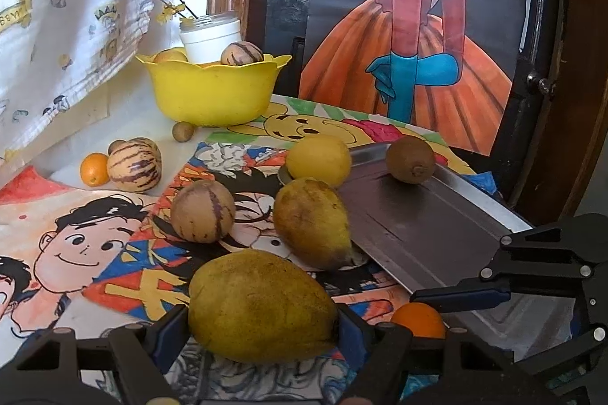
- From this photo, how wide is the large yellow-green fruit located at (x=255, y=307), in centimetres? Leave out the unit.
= 6
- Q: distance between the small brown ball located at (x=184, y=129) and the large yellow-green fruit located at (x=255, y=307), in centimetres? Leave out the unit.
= 32
